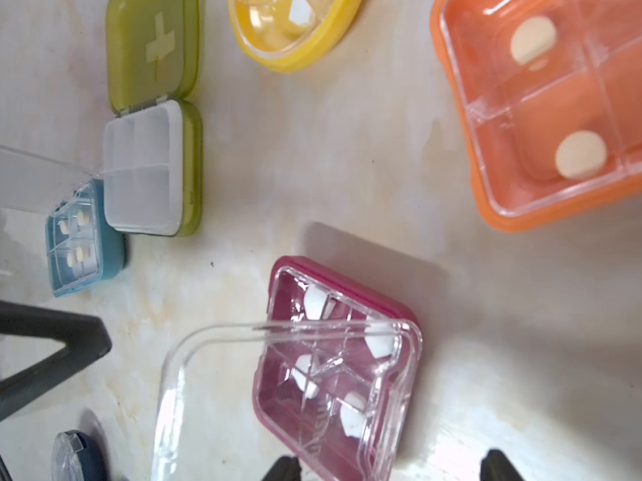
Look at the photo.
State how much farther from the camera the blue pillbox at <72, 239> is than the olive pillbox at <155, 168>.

around 10.0 cm

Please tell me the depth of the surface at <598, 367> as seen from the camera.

around 9.0 cm

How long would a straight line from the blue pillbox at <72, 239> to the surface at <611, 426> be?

around 36.7 cm

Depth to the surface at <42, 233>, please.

around 45.4 cm

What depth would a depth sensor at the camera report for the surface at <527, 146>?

around 9.4 cm

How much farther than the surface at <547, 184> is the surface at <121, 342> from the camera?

around 22.4 cm

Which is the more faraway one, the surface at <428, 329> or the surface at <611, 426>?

the surface at <428, 329>

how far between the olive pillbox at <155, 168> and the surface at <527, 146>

around 20.4 cm

